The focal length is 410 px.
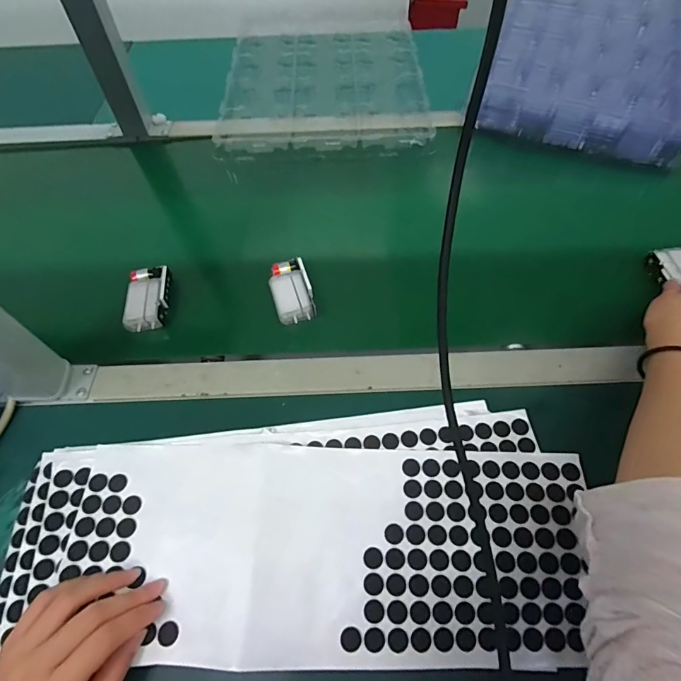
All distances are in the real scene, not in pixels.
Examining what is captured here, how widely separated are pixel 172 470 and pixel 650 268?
560 mm

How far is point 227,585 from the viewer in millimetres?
300

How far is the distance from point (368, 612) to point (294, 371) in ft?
0.722

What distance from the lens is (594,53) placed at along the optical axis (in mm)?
674

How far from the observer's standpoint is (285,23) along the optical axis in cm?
80.8

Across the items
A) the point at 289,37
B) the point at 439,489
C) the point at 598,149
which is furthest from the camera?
the point at 289,37

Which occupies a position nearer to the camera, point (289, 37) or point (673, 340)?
point (673, 340)

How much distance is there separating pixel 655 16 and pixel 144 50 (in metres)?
0.976

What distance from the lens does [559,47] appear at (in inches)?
27.15

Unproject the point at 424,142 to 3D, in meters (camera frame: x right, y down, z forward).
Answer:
(0.126, -0.298, 0.610)

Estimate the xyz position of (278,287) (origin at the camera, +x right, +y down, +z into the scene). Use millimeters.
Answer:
(-70, -59, 457)

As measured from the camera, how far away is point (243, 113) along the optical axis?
2.149 ft

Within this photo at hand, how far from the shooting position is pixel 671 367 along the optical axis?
326 mm

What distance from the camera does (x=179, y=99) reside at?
911 millimetres

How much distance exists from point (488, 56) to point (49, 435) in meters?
0.456

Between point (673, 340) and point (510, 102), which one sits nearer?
point (673, 340)

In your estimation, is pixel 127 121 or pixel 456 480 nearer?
pixel 456 480

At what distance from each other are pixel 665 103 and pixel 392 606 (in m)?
0.765

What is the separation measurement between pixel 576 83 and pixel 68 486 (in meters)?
0.840

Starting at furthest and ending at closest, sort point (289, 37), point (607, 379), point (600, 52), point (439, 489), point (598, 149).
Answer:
point (289, 37) → point (600, 52) → point (598, 149) → point (607, 379) → point (439, 489)

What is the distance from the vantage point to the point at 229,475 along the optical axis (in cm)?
33.6

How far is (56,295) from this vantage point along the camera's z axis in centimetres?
70.2

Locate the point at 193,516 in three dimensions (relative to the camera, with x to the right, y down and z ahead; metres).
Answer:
(-0.118, 0.142, 0.327)
